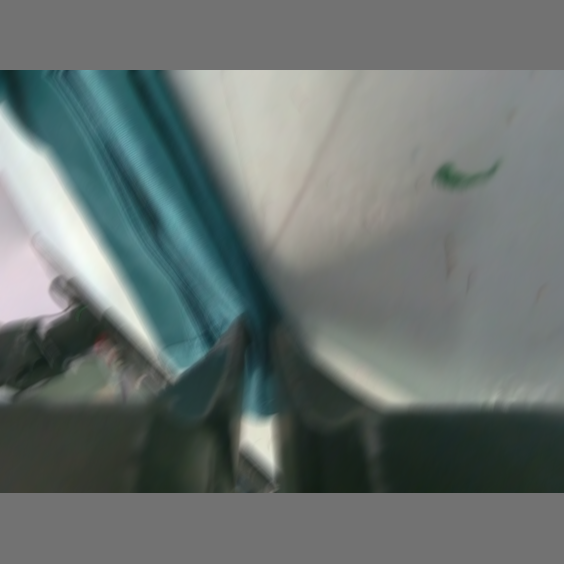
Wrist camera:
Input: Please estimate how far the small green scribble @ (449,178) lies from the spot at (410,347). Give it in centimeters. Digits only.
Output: 5.0
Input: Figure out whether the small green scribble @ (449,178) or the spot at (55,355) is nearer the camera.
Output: small green scribble @ (449,178)
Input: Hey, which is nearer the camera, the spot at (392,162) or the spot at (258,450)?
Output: spot at (392,162)
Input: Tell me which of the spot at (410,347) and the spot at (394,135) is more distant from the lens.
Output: spot at (410,347)
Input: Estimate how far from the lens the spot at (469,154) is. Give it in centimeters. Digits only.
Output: 7.3
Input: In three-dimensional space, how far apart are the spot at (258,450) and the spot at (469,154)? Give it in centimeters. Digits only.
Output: 26.2
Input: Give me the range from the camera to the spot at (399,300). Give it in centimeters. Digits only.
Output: 10.4
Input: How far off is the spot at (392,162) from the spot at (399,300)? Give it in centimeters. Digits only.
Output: 3.7
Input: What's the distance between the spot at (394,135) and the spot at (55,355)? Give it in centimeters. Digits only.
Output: 57.2
